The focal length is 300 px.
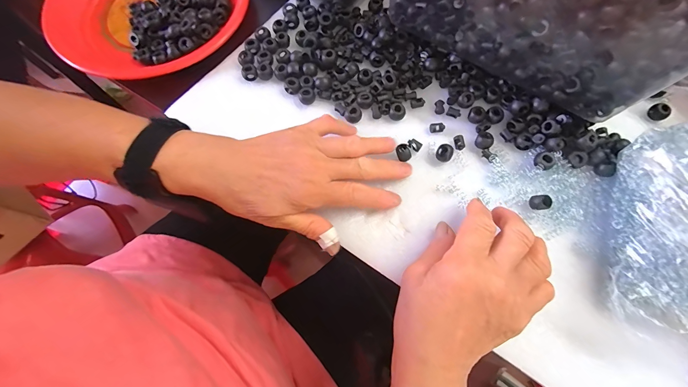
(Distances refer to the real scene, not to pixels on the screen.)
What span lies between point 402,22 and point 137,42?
0.302m

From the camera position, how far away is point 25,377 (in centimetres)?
16.6

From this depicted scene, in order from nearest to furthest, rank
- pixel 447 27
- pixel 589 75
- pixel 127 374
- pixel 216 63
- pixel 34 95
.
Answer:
pixel 127 374
pixel 34 95
pixel 589 75
pixel 447 27
pixel 216 63

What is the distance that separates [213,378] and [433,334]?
17.8cm

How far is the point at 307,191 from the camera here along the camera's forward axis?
0.795ft

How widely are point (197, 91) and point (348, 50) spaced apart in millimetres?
174

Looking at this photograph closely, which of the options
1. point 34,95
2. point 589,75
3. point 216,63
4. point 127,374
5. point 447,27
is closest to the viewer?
point 127,374

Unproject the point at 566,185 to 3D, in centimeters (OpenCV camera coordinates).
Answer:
(21.3, -0.8, 29.0)

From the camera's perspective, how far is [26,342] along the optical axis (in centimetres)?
17.9

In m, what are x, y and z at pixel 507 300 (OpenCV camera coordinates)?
(0.111, 0.072, 0.204)

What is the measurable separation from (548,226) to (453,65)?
190mm

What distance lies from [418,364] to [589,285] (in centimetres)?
17.5

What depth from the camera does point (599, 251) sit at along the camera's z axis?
0.271 m

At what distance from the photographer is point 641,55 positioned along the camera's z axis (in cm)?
23.3

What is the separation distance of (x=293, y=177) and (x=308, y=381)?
278 millimetres

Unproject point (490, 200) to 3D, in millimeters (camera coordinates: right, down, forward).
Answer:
(139, 7, 287)

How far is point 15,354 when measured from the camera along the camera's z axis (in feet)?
0.563

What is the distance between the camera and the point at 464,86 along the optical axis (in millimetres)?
328

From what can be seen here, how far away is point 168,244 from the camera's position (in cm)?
41.2

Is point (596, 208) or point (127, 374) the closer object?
point (127, 374)

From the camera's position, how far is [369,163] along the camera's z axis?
10.63 inches

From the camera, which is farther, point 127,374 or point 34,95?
point 34,95

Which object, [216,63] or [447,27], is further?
[216,63]
